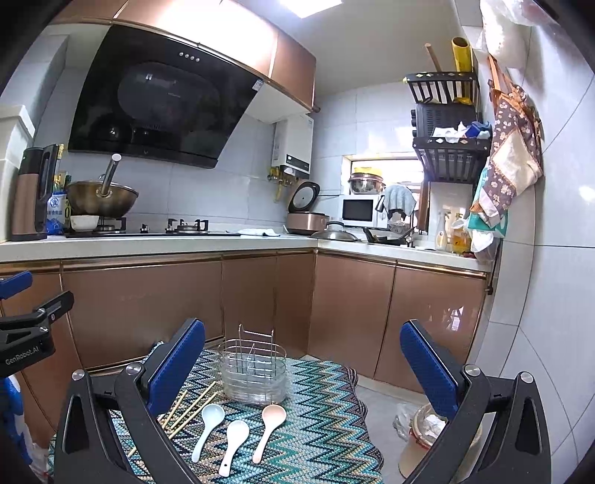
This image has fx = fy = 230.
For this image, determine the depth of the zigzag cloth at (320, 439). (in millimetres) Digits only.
337
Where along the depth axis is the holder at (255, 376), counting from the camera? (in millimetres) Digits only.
419
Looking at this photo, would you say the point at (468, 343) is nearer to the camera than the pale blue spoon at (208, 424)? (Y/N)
N
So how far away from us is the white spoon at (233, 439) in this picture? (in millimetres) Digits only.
308
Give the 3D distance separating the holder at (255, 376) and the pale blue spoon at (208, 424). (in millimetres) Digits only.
151
